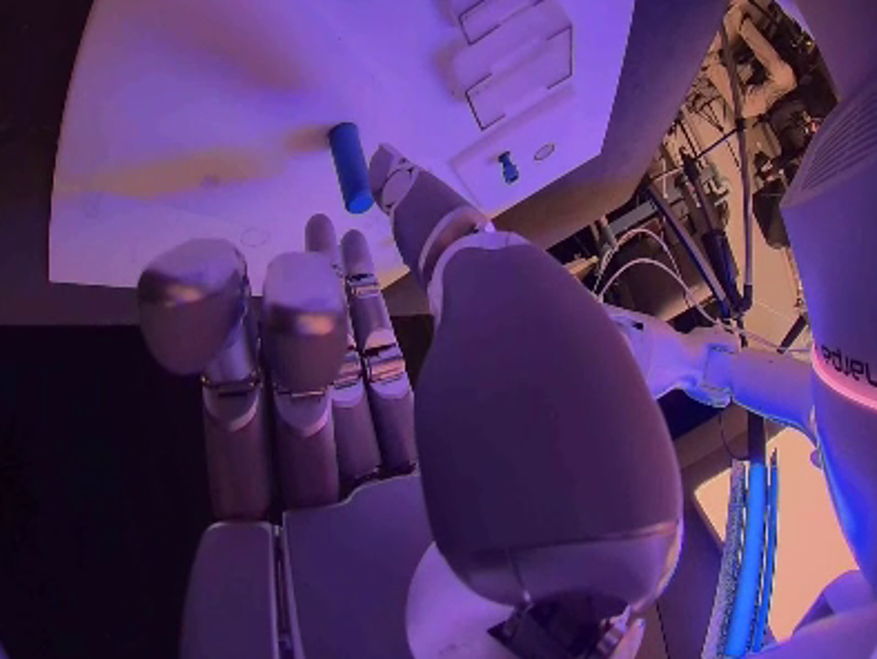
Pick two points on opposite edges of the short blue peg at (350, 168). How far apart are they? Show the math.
Actual span ≈ 4.1 cm
Edges: (341, 123), (360, 212)
Span in the image = √((360 - 341)² + (212 - 123)²) = 91 px
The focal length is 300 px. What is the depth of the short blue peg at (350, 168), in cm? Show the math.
Depth = focal length · actual span / span in the image = 300 · 4.1 / 91 = 13.5 cm
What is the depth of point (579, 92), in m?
0.205
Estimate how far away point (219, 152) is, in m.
0.128
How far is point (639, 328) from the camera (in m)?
0.369
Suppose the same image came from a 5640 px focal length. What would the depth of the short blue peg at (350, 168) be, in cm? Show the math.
Depth = focal length · actual span / span in the image = 5640 · 4.1 / 91 = 254.1 cm
